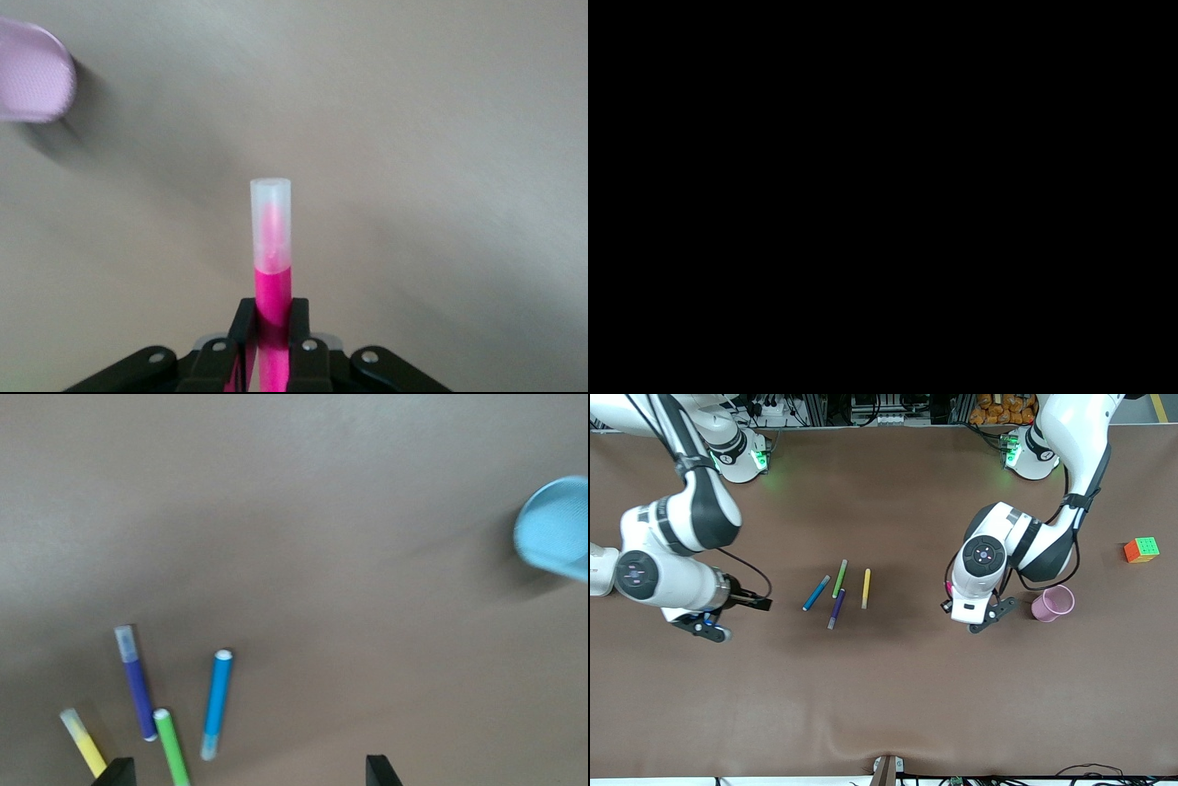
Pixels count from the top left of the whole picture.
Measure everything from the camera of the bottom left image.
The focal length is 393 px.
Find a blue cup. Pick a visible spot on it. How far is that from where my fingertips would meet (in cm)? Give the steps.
Where the fingertips would meet: at (251, 764), depth ≈ 16.4 cm
Blue cup: at (565, 528), depth ≈ 35.6 cm
Ahead = object depth − fingertip depth = 35.6 − 16.4 = 19.2 cm
Right of the fingertips ≈ 27.5 cm
Down from the fingertips ≈ -14.5 cm
Straight-line distance = √(ahead² + right² + down²) = √(19.2² + 27.5² + (-14.5)²) = 36.5 cm
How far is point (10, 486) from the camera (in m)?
0.345
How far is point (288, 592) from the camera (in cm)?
38.2
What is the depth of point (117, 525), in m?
0.358
